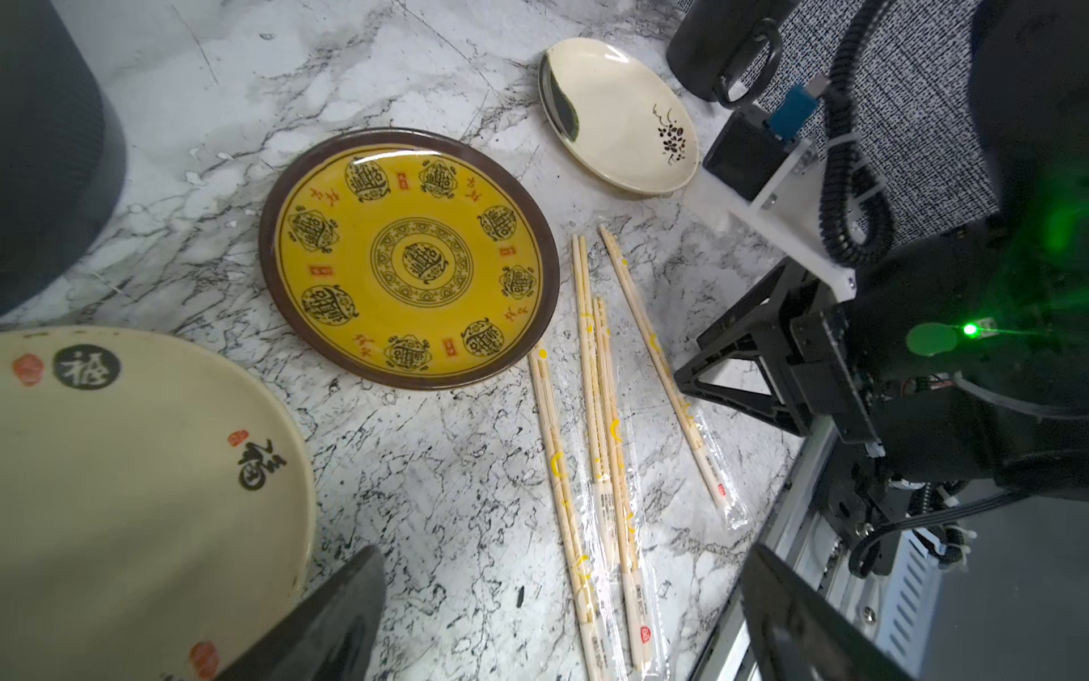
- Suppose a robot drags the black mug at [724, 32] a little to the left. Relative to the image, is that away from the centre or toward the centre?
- toward the centre
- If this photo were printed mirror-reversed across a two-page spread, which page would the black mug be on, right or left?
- left
